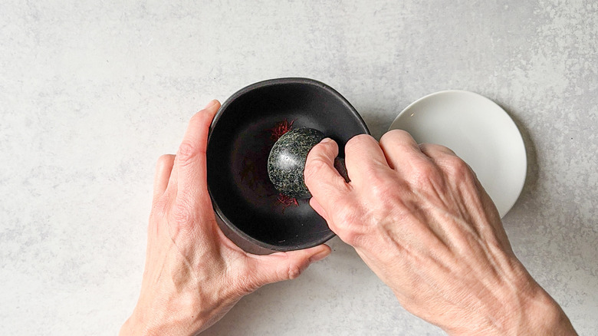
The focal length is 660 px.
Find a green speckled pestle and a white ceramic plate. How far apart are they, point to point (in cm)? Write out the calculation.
Green speckled pestle: pixel (295, 161), depth ≈ 45.2 cm
White ceramic plate: pixel (471, 138), depth ≈ 50.1 cm
Gap in the image plane ≈ 13.4 cm
Depth gap = 50.1 - 45.2 = 4.9 cm
Total distance = sqrt(gap in the image plane^2 + depth gap^2) = sqrt(13.4^2 + 4.9^2) = 14.3 cm
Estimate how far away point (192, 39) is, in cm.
52.1
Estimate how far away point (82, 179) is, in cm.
52.7
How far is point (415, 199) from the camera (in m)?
0.390
